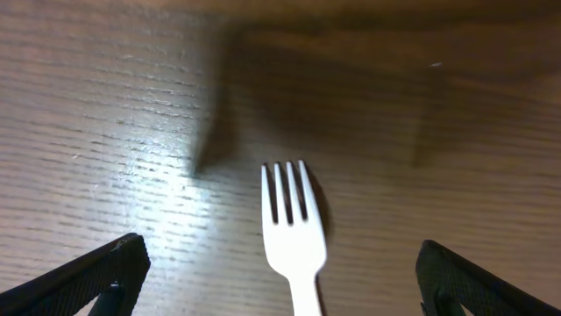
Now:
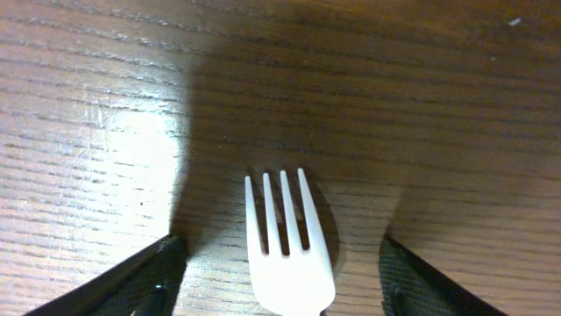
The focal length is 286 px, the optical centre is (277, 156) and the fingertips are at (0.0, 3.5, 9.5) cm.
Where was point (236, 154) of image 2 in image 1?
[254, 150]
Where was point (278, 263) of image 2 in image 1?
[285, 230]
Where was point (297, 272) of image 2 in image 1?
[299, 237]
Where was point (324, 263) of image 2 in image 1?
[319, 231]
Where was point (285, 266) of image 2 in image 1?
[290, 232]
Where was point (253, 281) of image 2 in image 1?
[266, 247]
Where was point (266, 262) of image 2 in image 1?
[277, 229]
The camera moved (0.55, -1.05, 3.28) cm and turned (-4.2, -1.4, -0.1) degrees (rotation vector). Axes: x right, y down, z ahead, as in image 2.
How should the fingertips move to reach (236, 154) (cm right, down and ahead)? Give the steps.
In image 1: (254, 150)
Lens distortion: small
With the camera's turn undone = (254, 150) rotated by (4.2, 1.4, 0.1) degrees = (261, 129)
Disparity in x = 261 - 236 = 25 px
Pixels from centre = 261 - 277 = -16 px
Depth = (focal length * move right - pixels from centre * move ahead) / disparity = (286 * 0.55 - (-16) * 3.28) / 25 = (157.3 - (-52.48)) / 25 = 209.78 / 25 = 8.4 cm
Right of the camera = (x - centre x) * depth / focal length = (236 - 277) * 8.4 / 286 = -1.2 cm
Down from the camera = (y - centre y) * depth / focal length = (154 - 156) * 8.4 / 286 = -0.1 cm
From the fingertips = (right, down, depth) - fingertips = (-1.2, -0.1, 8.4) - (0.0, 3.5, 9.5) = (-1.2, -3.6, -1.1) cm
Would closing now pinch that exact spot? no
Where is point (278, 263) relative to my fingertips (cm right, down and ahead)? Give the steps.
In image 1: (285, 230)
Lens distortion: small
With the camera's turn undone = (285, 230) rotated by (4.2, 1.4, 0.1) degrees = (292, 208)
Disparity in y = 208 - 263 = -55 px
Pixels from centre = 208 - 156 = 52 px
Depth = (focal length * move down - pixels from centre * move ahead) / disparity = (286 * (-1.05) - 52 * 3.28) / (-55) = (-300.3 - 170.56) / (-55) = -470.86 / (-55) = 8.6 cm
Right of the camera = (x - centre x) * depth / focal length = (278 - 277) * 8.6 / 286 = 0.0 cm
Down from the camera = (y - centre y) * depth / focal length = (263 - 156) * 8.6 / 286 = 3.2 cm
From the fingertips = (right, down, depth) - fingertips = (0.0, 3.2, 8.6) - (0.0, 3.5, 9.5) = (0.0, -0.3, -0.9) cm
Would closing now pinch that exact spot? yes
